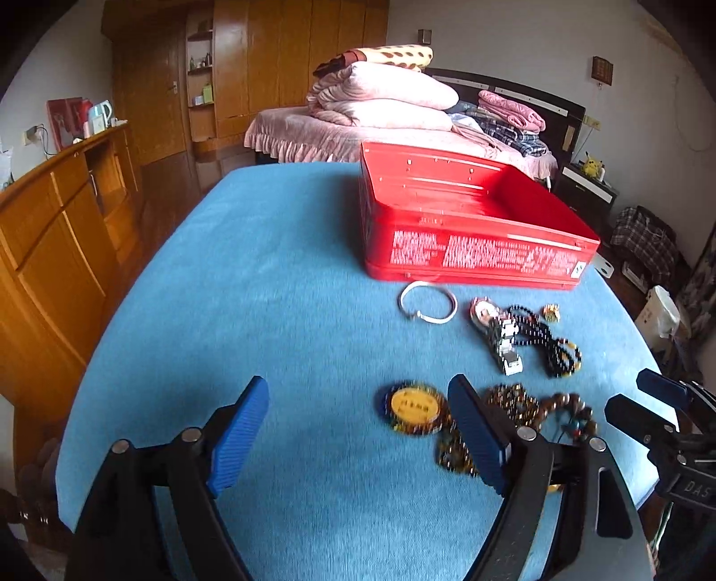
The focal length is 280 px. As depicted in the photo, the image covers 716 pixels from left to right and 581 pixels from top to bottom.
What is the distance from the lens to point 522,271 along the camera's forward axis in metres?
0.222

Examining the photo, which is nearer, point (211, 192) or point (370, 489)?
point (370, 489)

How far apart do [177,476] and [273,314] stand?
0.501 ft

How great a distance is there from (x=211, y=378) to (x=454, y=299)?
191 millimetres

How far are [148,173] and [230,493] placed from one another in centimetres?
347.6

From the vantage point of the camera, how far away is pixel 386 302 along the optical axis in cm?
21.2

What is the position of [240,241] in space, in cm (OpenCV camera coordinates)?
(-12.2, -6.6, 26.4)

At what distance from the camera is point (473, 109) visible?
147.0 centimetres

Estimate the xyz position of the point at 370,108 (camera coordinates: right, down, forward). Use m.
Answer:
(0.052, -0.832, 0.951)

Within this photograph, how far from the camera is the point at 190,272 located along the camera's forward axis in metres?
0.225

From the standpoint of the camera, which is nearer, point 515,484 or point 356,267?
point 515,484

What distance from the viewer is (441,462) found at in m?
0.128

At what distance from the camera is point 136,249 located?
113.2 centimetres

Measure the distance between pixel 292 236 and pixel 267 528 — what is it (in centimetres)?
25.3

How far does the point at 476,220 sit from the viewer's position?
0.186m

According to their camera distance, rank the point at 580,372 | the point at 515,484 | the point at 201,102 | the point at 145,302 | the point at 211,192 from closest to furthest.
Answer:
1. the point at 515,484
2. the point at 580,372
3. the point at 145,302
4. the point at 211,192
5. the point at 201,102

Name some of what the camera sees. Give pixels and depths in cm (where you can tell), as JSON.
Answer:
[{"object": "open red tin box", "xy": [470, 250], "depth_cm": 20.5}, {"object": "metal watch", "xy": [497, 333], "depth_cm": 17.6}, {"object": "wooden cabinet", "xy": [58, 250]}, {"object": "brown bead bracelet", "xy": [577, 415]}, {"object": "blue cloth", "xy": [268, 313], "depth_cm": 19.8}, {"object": "silver bangle", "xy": [427, 306]}]

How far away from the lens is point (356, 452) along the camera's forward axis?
0.434 ft
